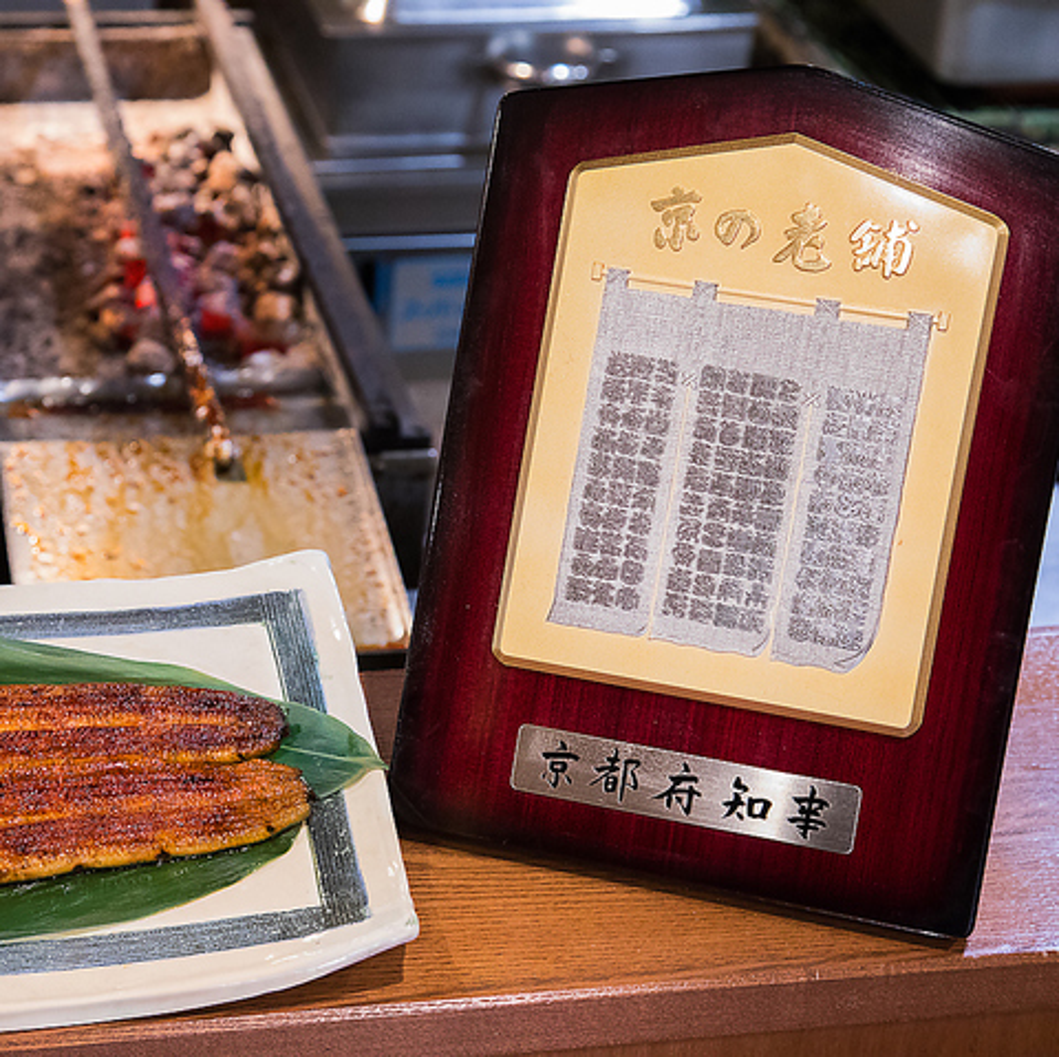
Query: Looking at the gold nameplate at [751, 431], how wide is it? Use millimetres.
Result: 174 millimetres.
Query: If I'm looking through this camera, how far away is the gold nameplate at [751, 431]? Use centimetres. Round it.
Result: 81 centimetres.
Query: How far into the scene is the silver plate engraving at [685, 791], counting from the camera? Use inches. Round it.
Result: 33 inches.
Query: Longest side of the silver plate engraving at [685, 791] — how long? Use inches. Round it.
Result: 6 inches.
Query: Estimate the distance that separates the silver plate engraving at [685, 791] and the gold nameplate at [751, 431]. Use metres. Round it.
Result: 0.15 metres.
